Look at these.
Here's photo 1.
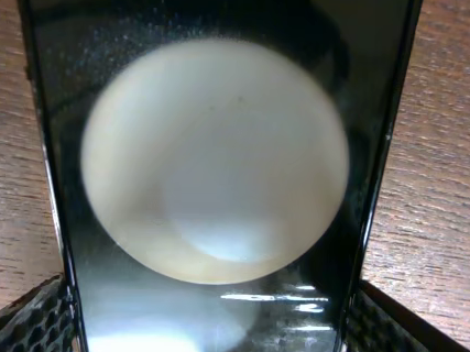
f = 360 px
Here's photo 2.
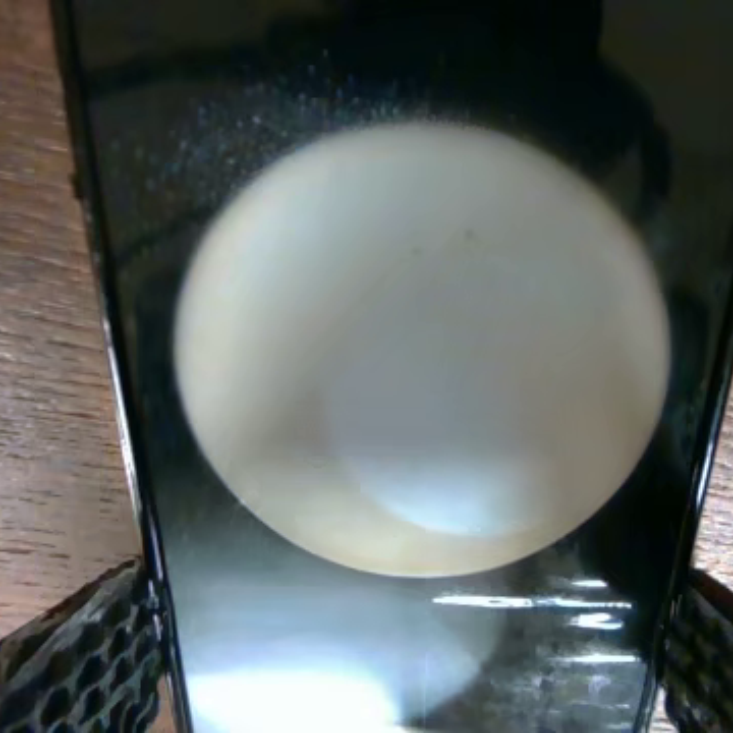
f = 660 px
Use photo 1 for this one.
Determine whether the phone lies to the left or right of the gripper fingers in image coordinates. right
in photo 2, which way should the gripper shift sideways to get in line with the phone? right
